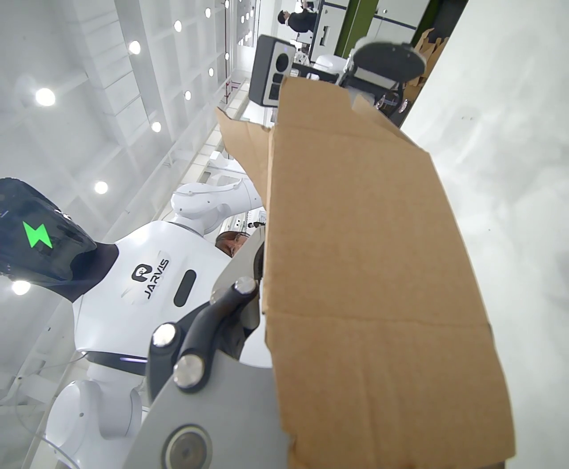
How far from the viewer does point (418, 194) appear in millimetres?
74

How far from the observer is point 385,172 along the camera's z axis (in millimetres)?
78

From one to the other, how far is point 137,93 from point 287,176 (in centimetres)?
565.2

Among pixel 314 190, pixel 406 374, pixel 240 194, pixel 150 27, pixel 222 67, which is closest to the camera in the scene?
pixel 406 374

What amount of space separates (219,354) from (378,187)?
75mm

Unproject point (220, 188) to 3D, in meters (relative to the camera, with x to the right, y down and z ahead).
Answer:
(-0.149, -0.093, 0.549)

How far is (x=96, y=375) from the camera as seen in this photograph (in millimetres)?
331

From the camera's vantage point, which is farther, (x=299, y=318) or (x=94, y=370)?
(x=94, y=370)

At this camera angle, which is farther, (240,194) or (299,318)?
(240,194)

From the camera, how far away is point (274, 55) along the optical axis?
212 mm

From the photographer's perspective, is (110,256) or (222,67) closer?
(110,256)

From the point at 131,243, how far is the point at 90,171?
470.4cm

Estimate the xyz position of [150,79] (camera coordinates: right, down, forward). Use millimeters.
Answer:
(-2617, -2977, 4173)

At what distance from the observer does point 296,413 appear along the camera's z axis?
44 millimetres

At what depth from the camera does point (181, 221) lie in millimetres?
520

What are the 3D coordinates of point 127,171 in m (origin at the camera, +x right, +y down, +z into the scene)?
(-3.229, -1.128, 4.439)

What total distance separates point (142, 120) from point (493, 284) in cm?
573.5

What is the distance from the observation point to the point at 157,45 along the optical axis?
4065 millimetres

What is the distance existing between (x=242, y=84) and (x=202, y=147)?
2439mm

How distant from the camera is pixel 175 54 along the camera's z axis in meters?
4.566

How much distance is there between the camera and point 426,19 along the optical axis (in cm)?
70.1

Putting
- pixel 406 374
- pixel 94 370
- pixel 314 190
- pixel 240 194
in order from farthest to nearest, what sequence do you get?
pixel 240 194 > pixel 94 370 > pixel 314 190 > pixel 406 374

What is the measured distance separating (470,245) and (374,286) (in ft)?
1.211
